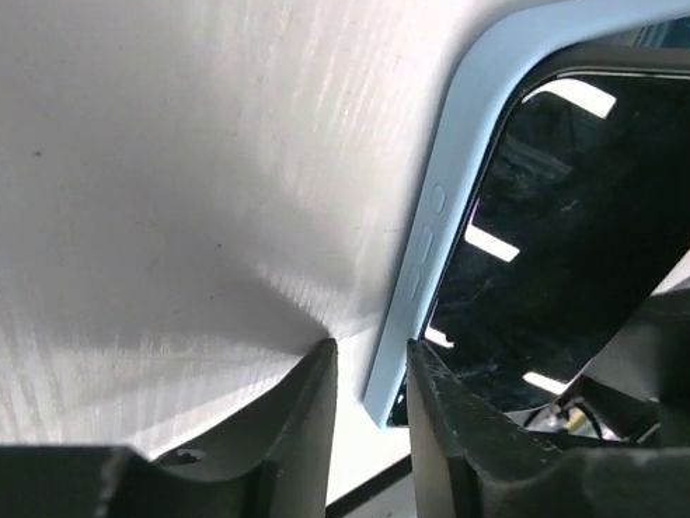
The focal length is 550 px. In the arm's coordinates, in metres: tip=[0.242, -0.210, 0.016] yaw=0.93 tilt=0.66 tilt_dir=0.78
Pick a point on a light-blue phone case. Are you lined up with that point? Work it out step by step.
Light-blue phone case: pixel (470, 138)
Where the gripper would land, going straight down: (359, 339)
Gap right in the picture ≈ 0.022 m
Gap up in the picture ≈ 0.064 m
Picture right, in the arm's axes = (cos(yaw), sin(yaw)) = (cos(0.93), sin(0.93)) = (0.598, 0.802)
Picture up, in the arm's axes = (-sin(yaw), cos(yaw)) = (-0.802, 0.598)
Move = gap right * picture right + gap up * picture up = 0.022 * (0.598, 0.802) + 0.064 * (-0.802, 0.598) = (-0.038, 0.056) m
Target = tip + move = (0.242, -0.210) + (-0.038, 0.056) = (0.204, -0.154) m
Length of the move = sqrt((-0.038)^2 + 0.056^2) = 0.068 m
Lined up (within 0.02 m)? 0.068 >= 0.02, so no
